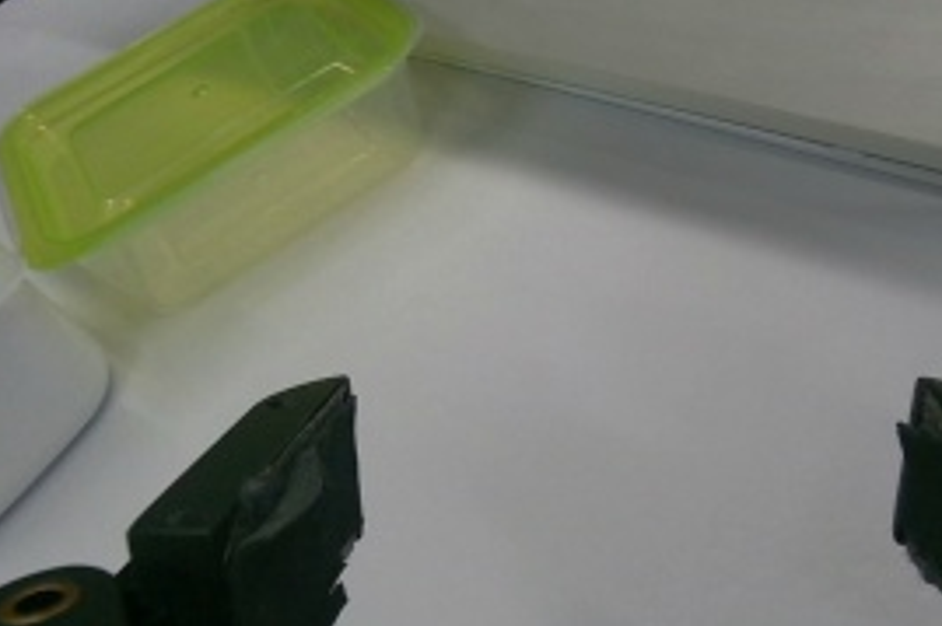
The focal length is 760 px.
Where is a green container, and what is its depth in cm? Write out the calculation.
Pixel: (197, 127)
Endpoints: (21, 254), (416, 28)
Size in the image = sqrt((416 - 21)**2 + (254 - 28)**2) = 455 px
Real size ~ 14.7 cm
Depth = focal length * real size / size in the image = 760 * 14.7 / 455 = 24.6 cm
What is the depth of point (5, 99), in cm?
40.9
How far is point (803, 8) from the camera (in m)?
0.280
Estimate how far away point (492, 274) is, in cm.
26.0
